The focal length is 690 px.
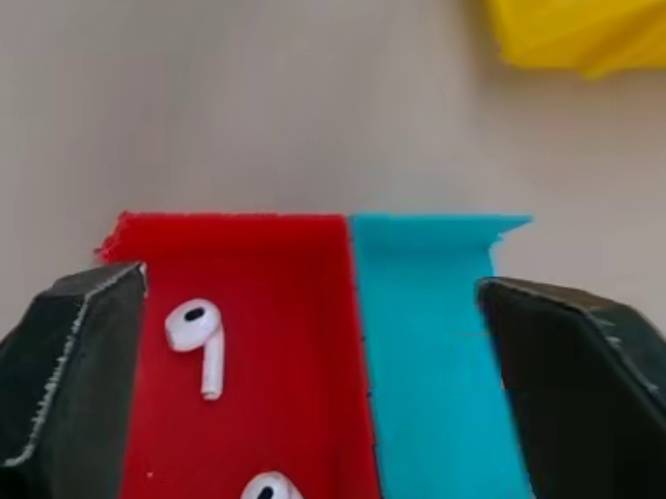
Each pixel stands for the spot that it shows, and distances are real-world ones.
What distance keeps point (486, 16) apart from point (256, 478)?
226 mm

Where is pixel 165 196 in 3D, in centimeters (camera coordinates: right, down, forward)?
(-5.8, -1.8, 23.6)

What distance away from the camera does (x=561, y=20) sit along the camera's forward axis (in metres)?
0.279

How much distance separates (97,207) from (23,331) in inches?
6.49

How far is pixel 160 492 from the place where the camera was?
201mm

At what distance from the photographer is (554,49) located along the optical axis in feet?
0.958

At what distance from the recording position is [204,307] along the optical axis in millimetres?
220

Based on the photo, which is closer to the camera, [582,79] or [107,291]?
[107,291]

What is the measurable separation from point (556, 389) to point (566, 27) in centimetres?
23.1

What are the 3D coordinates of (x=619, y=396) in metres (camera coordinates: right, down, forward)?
(0.028, 0.014, 0.071)

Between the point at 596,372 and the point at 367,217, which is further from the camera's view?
the point at 367,217

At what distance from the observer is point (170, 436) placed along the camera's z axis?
20.7 centimetres

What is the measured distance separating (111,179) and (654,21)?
0.218 metres

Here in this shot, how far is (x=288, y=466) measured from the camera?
0.218m

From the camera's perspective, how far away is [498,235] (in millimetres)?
271

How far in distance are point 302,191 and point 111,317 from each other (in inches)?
7.20

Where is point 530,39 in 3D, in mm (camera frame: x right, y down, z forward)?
(78, -85, 287)

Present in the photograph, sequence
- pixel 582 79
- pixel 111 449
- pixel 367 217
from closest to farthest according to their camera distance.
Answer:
1. pixel 111 449
2. pixel 367 217
3. pixel 582 79

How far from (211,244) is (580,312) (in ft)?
0.518

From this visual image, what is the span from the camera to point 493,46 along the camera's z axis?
31.6 centimetres

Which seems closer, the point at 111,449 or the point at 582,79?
the point at 111,449

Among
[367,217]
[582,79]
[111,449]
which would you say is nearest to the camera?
[111,449]

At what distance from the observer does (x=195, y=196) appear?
0.241 m
